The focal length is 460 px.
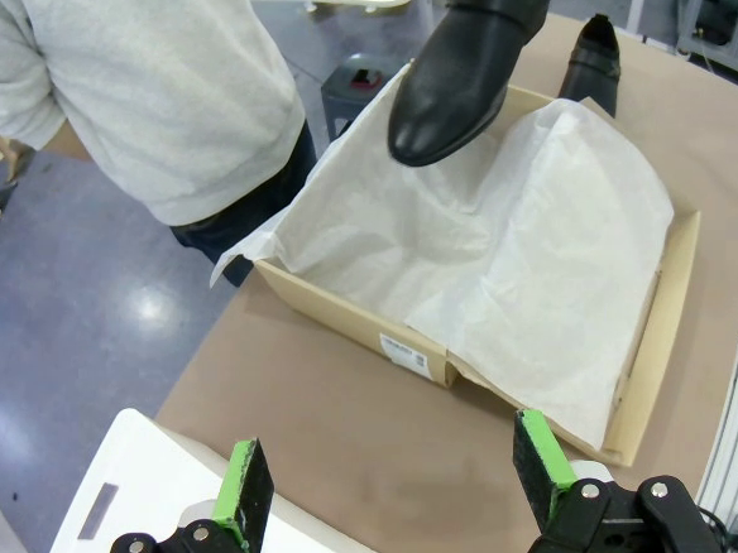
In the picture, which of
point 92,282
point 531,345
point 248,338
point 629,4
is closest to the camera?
point 531,345

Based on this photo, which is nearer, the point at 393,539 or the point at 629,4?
the point at 393,539

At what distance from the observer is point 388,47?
2.070 metres

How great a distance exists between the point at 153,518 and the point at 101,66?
514mm

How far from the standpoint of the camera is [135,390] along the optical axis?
4.944 ft

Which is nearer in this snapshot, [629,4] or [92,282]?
[92,282]

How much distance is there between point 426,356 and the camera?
15.37 inches

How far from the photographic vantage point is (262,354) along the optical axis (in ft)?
1.681

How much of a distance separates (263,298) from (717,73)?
2.530 meters

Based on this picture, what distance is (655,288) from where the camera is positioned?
1.525ft

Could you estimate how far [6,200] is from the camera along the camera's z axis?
87.97 inches

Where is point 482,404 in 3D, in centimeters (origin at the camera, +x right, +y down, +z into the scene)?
(11.6, 13.1, 44.5)

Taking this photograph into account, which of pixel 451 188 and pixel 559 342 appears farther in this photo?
pixel 451 188

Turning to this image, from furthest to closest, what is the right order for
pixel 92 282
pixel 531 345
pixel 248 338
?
pixel 92 282
pixel 248 338
pixel 531 345

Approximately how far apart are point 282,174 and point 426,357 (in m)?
0.465

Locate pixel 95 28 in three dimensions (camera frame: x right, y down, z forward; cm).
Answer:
(-29.8, -27.3, 38.3)

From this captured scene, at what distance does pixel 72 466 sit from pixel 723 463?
1949mm

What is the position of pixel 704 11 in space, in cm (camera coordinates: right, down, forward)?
(180.2, -150.1, 171.0)

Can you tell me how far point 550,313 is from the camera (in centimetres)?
38.7

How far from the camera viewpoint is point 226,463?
427 mm

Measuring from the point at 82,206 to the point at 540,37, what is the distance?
2.193 m

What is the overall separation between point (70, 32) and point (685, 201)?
724mm

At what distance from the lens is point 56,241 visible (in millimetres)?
1939
